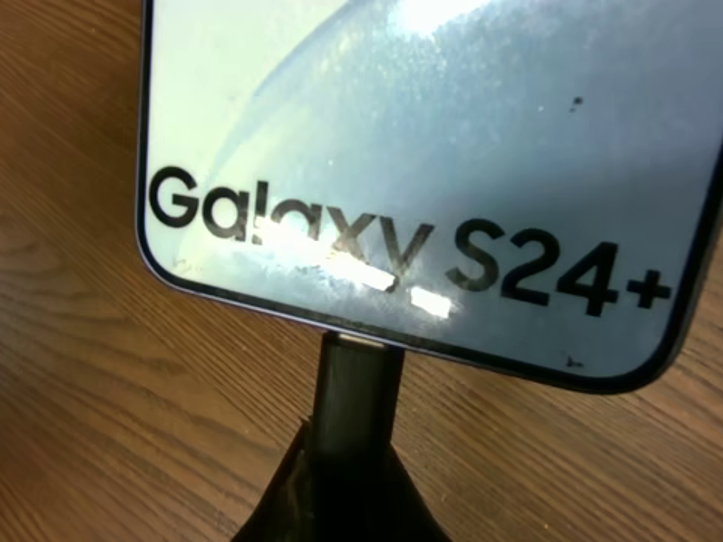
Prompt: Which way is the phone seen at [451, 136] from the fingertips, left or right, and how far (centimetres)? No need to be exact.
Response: Right: 1 cm

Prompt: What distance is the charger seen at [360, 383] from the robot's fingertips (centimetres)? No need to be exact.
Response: 3 cm

